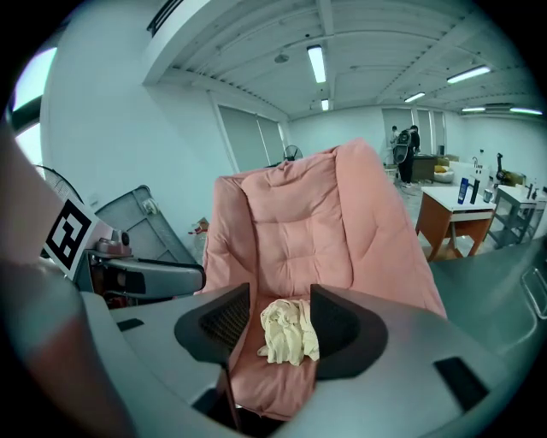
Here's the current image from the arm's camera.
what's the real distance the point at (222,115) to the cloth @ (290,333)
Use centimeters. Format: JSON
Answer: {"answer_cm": 304}
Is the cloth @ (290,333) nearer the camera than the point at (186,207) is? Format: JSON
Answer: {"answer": true}
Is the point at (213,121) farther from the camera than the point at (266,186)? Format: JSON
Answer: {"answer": true}
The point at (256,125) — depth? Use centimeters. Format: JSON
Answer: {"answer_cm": 306}
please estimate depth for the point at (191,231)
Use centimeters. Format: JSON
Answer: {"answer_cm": 124}
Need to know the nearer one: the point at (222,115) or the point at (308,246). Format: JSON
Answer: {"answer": "point at (308,246)"}
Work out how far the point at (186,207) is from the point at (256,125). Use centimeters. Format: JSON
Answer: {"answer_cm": 301}
